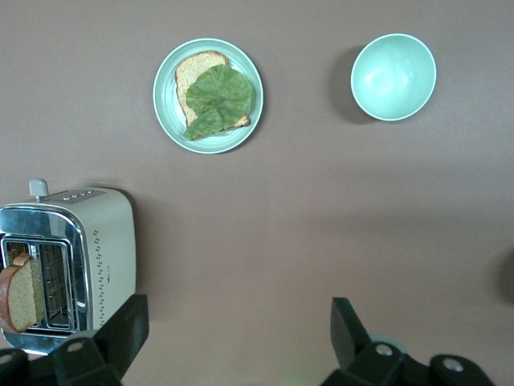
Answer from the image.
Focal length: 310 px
### How far away is the toaster from the hand's fingertips?
A) 70 cm B) 42 cm
B

